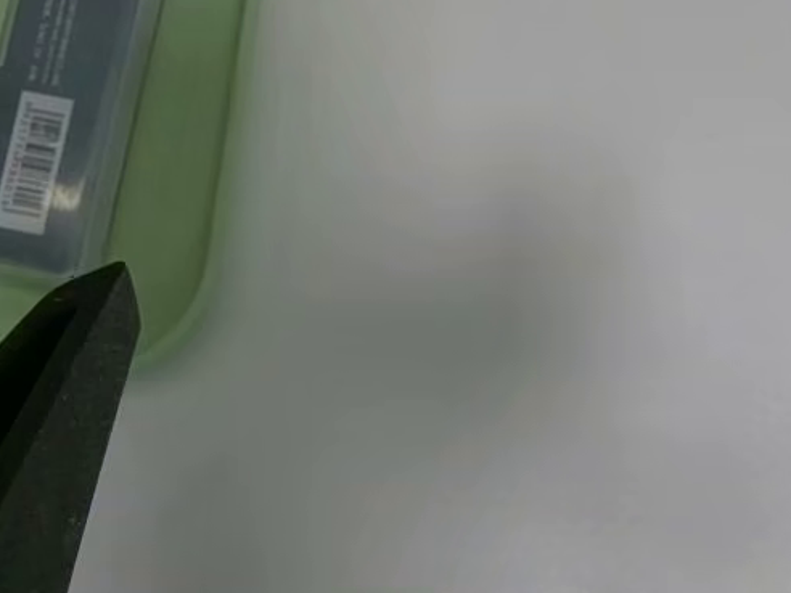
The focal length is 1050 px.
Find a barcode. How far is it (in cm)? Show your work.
Location: (32, 163)
Edges: (16, 230), (46, 95)
Apparent size = sqrt((46 - 16)^2 + (230 - 95)^2) = 138 px
Actual size ≈ 3.4 cm
Distance from the camera = focal length * actual size / apparent size = 1050 * 3.4 / 138 = 25.9 cm
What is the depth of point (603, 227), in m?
0.268
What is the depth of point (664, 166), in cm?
26.9
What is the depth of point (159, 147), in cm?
26.8
